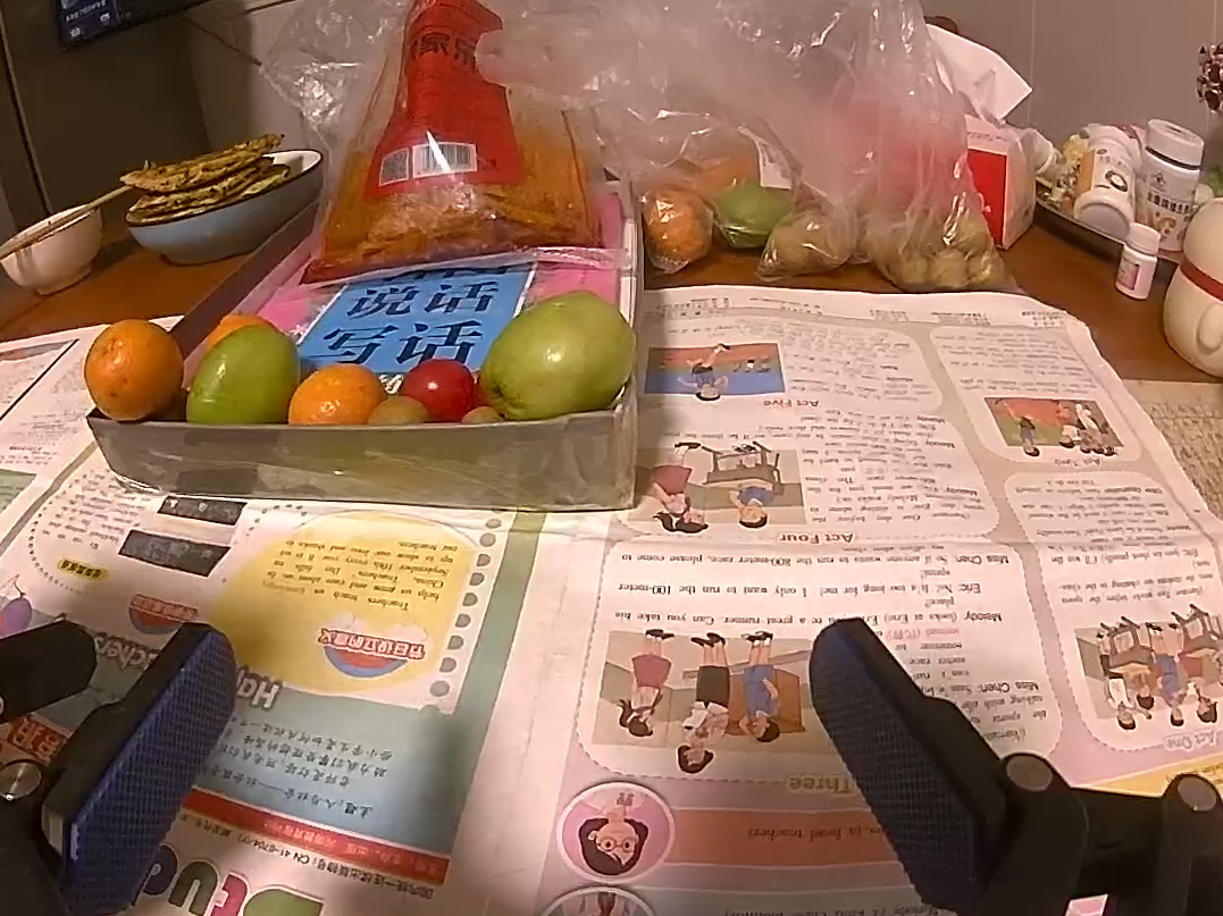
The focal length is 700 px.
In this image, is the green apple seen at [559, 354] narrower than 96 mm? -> Yes
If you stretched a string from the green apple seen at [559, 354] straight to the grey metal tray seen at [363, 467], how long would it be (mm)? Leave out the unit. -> 81
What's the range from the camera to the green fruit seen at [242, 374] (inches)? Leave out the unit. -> 10
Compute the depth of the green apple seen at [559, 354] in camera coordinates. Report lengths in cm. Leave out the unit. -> 21
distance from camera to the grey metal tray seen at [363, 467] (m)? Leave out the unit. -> 0.24
